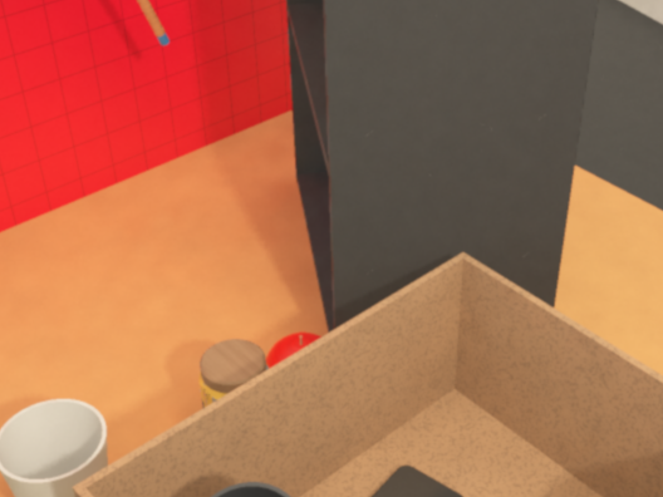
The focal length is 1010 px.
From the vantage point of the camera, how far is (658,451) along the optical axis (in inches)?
32.25

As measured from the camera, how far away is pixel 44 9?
45.31 inches

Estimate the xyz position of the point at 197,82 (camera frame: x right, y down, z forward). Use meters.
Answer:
(-0.177, -0.220, 1.339)

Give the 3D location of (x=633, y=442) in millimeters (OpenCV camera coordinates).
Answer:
(253, 163, 839)

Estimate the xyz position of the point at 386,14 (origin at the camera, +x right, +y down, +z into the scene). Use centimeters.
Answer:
(4.4, -18.7, 80.1)

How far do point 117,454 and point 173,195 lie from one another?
43.4cm

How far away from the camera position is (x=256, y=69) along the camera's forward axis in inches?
54.93

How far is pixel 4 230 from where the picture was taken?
1.254 metres

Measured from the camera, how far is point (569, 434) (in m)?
0.902

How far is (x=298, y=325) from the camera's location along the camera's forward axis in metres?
1.101

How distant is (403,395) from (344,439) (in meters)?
0.075

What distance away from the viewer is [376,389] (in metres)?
0.916

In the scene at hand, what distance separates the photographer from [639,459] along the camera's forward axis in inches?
33.15

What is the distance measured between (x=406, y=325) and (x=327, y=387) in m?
0.094

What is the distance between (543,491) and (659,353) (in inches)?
9.30

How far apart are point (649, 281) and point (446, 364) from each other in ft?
1.017

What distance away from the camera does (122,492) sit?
0.747 metres
